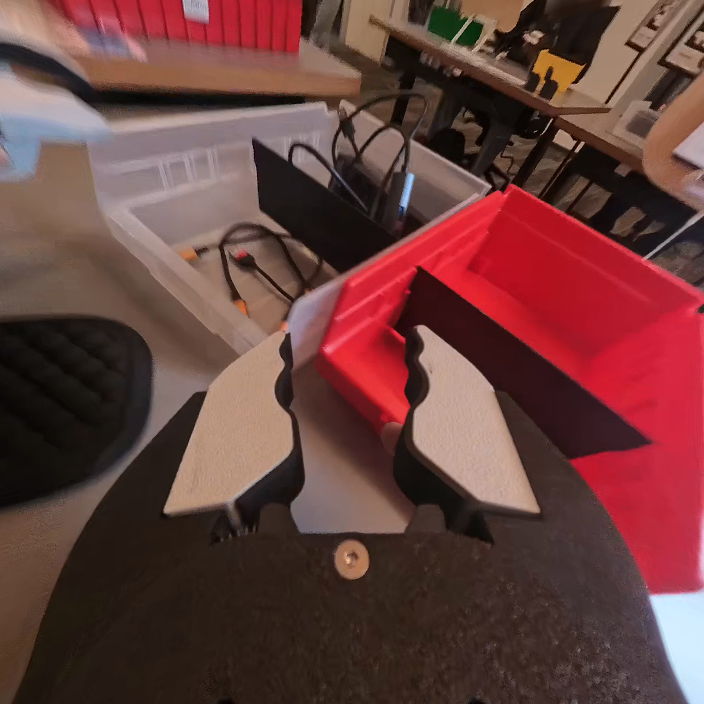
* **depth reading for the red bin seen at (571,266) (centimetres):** 32.0
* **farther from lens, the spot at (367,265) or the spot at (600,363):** spot at (600,363)
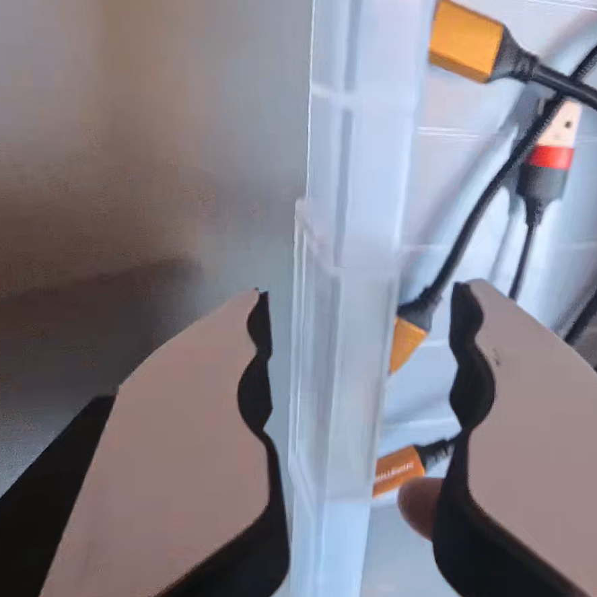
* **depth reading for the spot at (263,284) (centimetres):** 16.4
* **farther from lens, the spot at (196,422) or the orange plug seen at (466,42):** orange plug seen at (466,42)
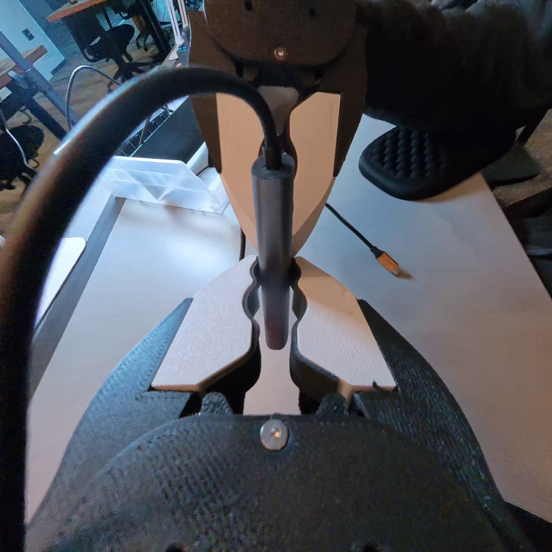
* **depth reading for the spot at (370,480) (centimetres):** 4.3
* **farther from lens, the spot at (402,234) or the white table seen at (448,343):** spot at (402,234)
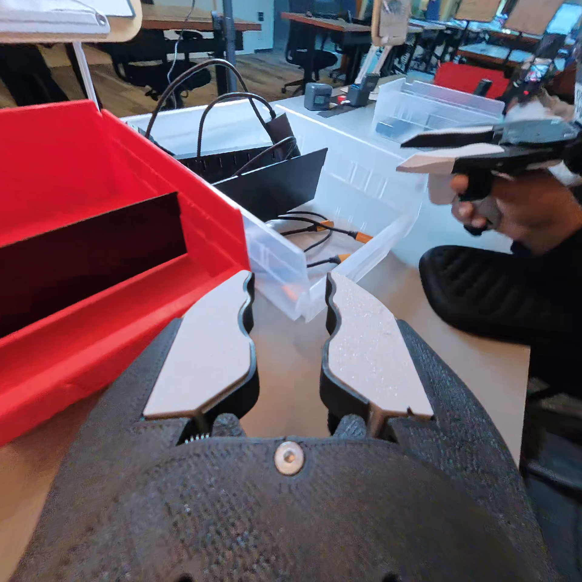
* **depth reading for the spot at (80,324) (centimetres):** 22.1
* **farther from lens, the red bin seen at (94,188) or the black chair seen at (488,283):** red bin
